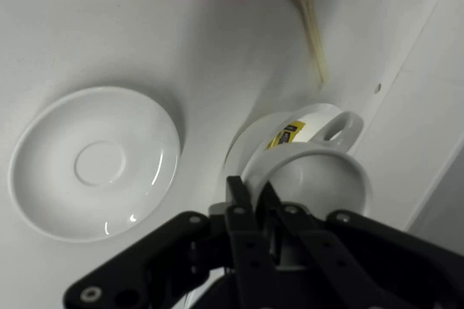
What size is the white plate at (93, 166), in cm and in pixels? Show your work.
Actual span: about 12.0 cm
Edge pixels: (27, 220), (161, 107)
Apparent span = sqrt((161 - 27)^2 + (220 - 107)^2) = 175 px
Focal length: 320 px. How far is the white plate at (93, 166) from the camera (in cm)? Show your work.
Distance = focal length * actual span / apparent span = 320 * 12.0 / 175 = 21.9 cm
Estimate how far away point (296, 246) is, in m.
0.105
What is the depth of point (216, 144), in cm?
29.8
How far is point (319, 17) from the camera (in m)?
0.297
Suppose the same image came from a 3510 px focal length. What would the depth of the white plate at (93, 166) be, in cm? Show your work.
Distance = focal length * actual span / apparent span = 3510 * 12.0 / 175 = 240.7 cm
